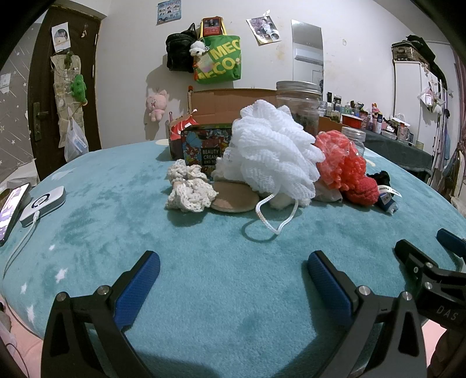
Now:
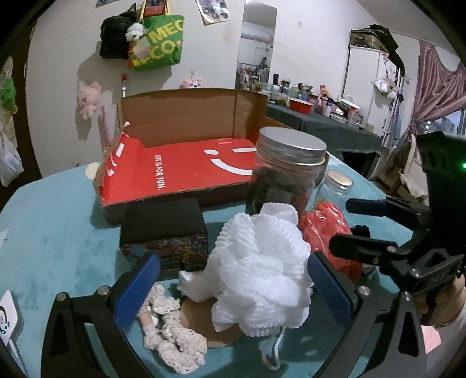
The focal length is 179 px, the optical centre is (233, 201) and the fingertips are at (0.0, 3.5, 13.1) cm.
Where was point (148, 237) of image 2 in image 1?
[201, 128]
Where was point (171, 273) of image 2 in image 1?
[212, 168]
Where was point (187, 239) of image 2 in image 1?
[225, 132]
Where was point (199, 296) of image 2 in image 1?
[226, 172]
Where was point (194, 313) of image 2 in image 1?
[220, 187]
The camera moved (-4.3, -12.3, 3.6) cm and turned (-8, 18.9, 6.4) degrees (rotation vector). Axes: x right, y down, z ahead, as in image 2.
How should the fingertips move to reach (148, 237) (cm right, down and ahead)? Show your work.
In image 1: (201, 128)
Lens distortion: too large to triangulate
Depth: about 11.4 cm
Right of the camera: about -6.0 cm
Down from the camera: about 2.5 cm
Offset = (right, down, depth) - fingertips = (-6.0, 2.5, 11.4) - (0.0, 3.5, 13.1) = (-6.0, -1.0, -1.7) cm
Would closing now pinch that exact spot? no
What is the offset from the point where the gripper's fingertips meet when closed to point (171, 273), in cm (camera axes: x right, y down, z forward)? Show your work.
In image 1: (212, 168)
Lens distortion: large, but it has little effect on this depth
Without the rotation = (212, 168) rotated by (8, -18.9, -6.4) degrees = (139, 143)
Parallax in y = 143 - 273 = -130 px
Pixels from centre = 143 - 201 = -58 px
Depth = (focal length * move down - pixels from centre * move ahead) / parallax = (179 * (-12.3) - (-58) * 3.6) / (-130) = (-2201.7 - (-208.8)) / (-130) = -1992.9 / (-130) = 15.3 cm
Right of the camera: about -5.8 cm
Down from the camera: about 6.8 cm
Offset = (right, down, depth) - fingertips = (-5.8, 6.8, 15.3) - (0.0, 3.5, 13.1) = (-5.8, 3.3, 2.2) cm
Would closing now pinch that exact spot? no
